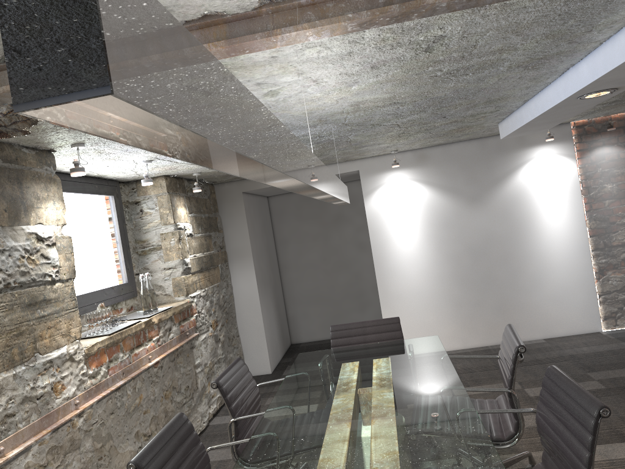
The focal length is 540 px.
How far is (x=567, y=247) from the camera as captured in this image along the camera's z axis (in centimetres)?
552

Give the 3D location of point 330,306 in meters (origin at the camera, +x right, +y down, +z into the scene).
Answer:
(0.24, 0.95, 7.21)

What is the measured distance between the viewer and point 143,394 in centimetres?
354

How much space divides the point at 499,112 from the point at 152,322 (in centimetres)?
299

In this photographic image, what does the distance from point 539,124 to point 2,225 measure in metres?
3.65

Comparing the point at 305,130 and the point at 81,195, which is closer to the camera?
the point at 305,130

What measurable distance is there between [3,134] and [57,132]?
0.73 feet

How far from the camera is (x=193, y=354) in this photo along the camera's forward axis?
4.53 metres

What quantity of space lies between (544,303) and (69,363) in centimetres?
457

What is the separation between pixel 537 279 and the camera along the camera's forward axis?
219 inches

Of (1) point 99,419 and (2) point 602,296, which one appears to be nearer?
(1) point 99,419

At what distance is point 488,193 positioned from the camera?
559 centimetres

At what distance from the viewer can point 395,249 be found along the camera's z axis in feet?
18.8

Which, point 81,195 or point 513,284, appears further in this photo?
point 513,284

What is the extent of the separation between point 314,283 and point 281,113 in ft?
14.7

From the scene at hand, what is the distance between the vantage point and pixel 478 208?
5.61 meters

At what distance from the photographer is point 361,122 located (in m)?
3.60

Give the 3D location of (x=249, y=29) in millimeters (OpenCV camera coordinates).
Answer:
(-181, -594, 1564)

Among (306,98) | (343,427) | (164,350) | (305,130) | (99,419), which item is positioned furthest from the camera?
(164,350)

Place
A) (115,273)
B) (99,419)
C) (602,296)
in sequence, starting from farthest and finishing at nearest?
1. (602,296)
2. (115,273)
3. (99,419)

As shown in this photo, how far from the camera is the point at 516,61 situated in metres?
2.61

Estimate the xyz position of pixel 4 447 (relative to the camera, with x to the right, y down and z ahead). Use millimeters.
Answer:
(-1259, 872, 2213)

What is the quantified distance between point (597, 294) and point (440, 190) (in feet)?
6.18
